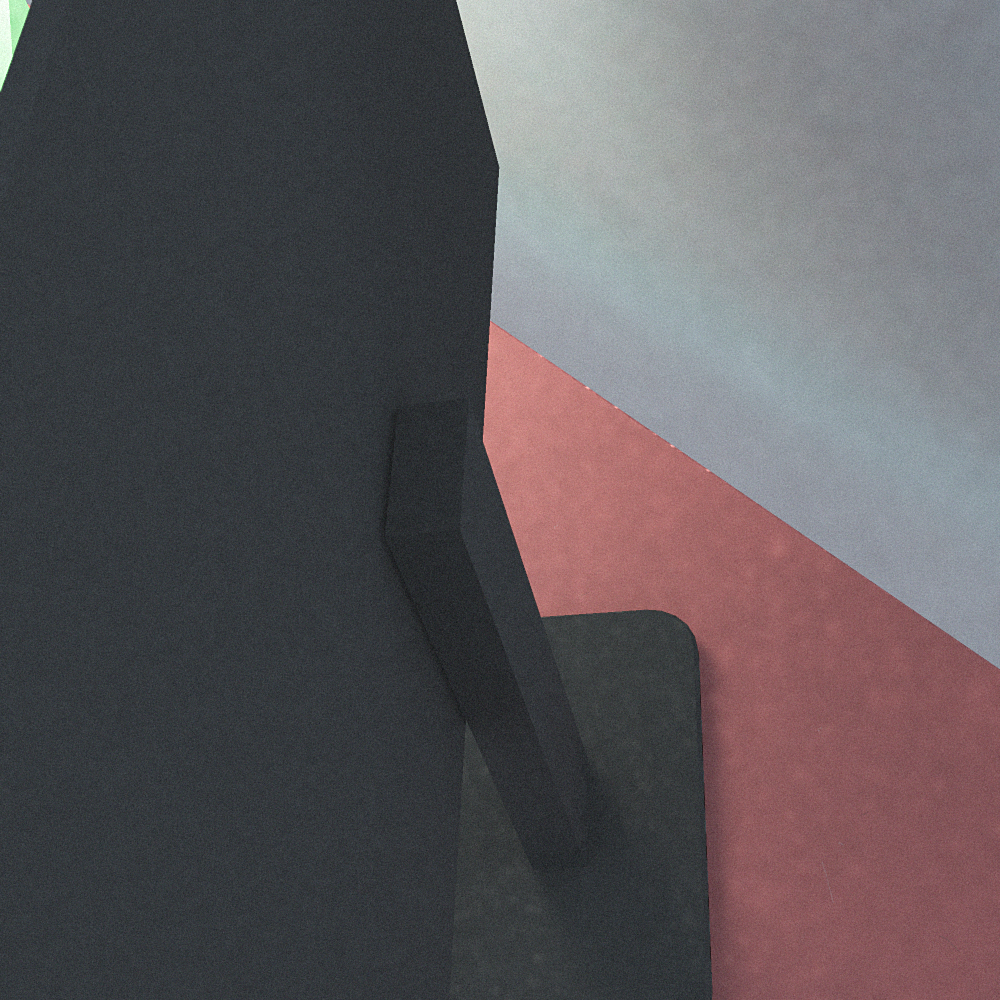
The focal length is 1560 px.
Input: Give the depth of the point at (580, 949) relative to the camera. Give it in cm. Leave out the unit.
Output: 69.1
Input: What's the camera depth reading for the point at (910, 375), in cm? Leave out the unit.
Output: 79.4
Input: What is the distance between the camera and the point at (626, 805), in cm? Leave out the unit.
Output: 72.8
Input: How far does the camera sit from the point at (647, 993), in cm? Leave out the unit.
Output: 67.4
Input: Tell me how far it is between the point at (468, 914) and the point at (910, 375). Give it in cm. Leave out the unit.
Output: 34.7
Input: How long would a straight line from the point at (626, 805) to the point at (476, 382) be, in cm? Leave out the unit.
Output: 21.0
